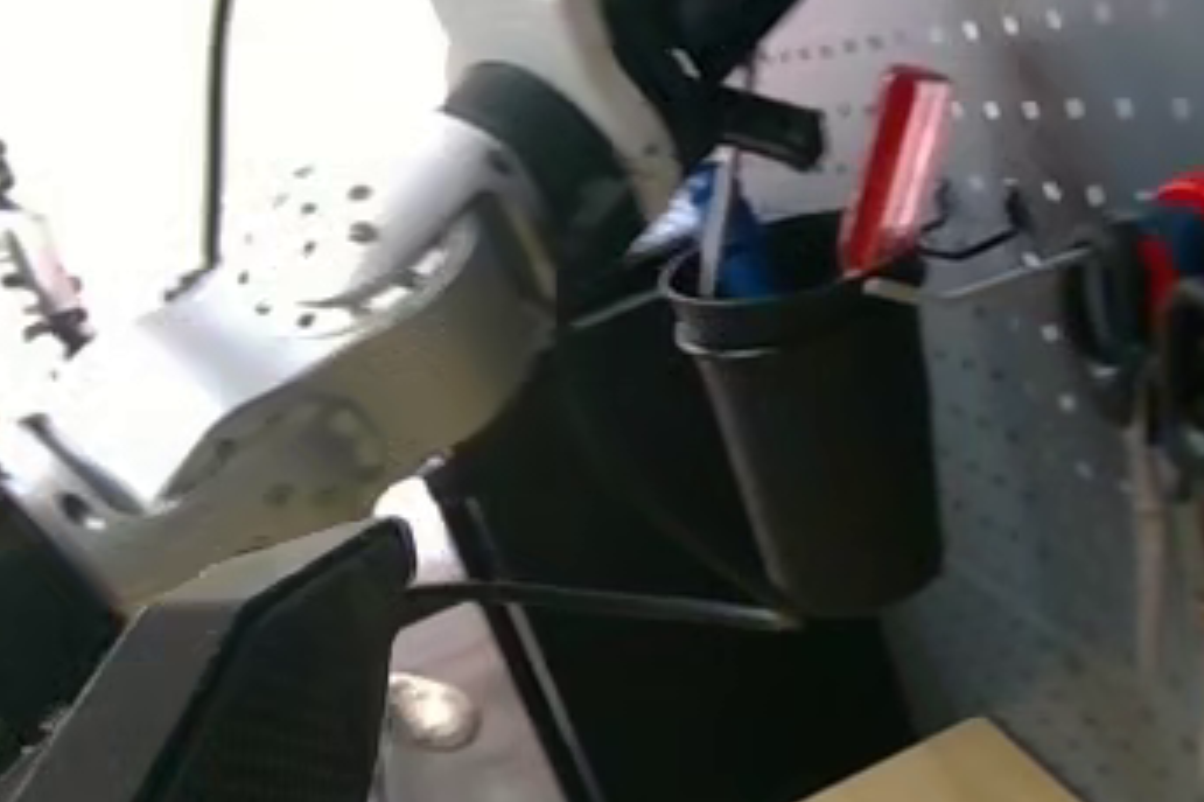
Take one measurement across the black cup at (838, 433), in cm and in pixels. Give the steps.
Real size: about 12.2 cm
Edges: (763, 242), (903, 597)
Size in pixels = sqrt((903 - 763)^2 + (597 - 242)^2) = 382 px
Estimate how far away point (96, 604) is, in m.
0.262
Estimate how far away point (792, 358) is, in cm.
39.9
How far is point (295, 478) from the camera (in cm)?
27.2
